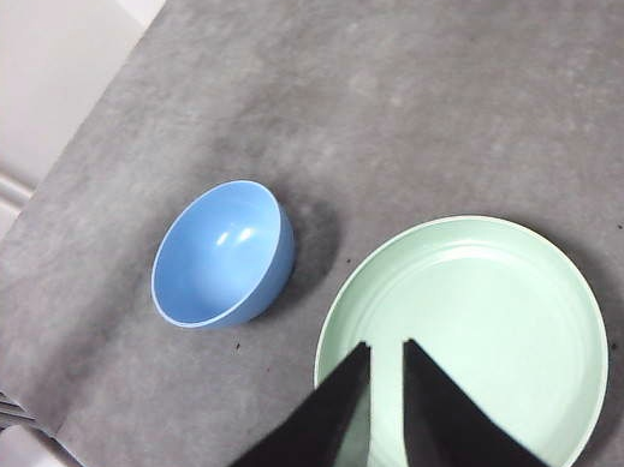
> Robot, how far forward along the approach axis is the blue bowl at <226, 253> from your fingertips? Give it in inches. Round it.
14 inches
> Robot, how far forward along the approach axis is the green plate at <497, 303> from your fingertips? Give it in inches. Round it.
9 inches
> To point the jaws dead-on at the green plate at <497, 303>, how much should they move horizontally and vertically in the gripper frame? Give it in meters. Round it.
0.08 meters to the right, 0.11 meters down
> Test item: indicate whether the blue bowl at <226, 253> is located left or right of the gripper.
Left
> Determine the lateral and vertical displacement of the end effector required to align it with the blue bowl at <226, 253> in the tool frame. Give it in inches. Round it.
6 inches to the left, 5 inches down
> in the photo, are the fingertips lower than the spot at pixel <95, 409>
No
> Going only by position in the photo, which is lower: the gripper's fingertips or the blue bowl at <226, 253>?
The gripper's fingertips
